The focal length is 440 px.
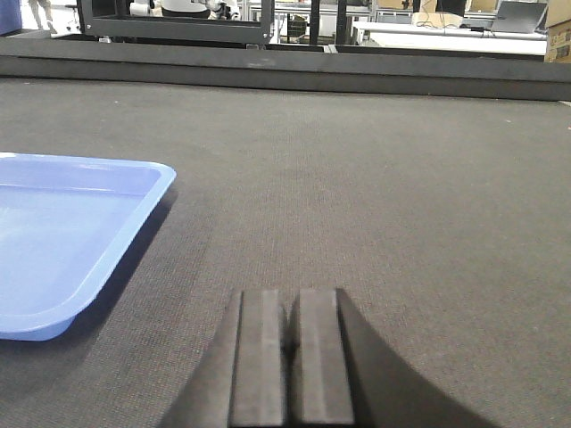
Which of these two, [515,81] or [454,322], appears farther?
[515,81]

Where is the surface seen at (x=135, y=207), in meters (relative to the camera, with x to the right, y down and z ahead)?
(-0.151, 0.008, 0.445)

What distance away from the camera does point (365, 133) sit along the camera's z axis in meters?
0.70

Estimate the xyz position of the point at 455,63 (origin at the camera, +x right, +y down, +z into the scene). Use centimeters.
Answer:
(34.9, -27.7, 89.9)

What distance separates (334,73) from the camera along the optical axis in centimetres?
91.1

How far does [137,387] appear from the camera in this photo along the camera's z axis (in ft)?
0.83

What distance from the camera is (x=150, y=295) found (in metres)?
0.33

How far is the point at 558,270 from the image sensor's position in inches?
14.70

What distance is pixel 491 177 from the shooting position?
0.56 meters

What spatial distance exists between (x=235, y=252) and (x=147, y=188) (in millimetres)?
151

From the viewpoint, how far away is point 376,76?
3.002 feet

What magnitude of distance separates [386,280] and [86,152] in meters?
0.42

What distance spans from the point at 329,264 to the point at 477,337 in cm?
12.6

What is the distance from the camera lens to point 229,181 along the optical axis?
1.715ft

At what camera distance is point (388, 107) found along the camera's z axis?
2.747ft

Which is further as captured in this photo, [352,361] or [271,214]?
[271,214]

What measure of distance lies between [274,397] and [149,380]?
0.21 m

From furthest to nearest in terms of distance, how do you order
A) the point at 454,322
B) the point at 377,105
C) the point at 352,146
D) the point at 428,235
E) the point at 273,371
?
the point at 377,105 → the point at 352,146 → the point at 428,235 → the point at 454,322 → the point at 273,371

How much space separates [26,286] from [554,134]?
2.519ft

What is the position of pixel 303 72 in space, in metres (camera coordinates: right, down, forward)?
(0.040, -0.264, 0.914)

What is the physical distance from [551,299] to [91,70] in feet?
2.97

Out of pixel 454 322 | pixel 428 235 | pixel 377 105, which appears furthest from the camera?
pixel 377 105

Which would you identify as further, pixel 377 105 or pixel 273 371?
pixel 377 105
